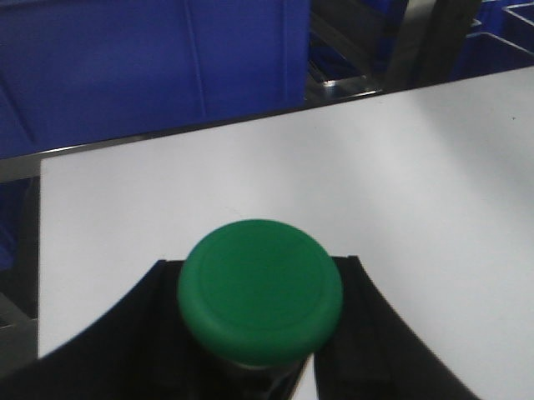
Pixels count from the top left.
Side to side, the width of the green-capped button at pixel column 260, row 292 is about 35 mm.
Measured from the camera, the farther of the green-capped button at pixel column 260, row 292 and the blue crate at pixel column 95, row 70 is the blue crate.
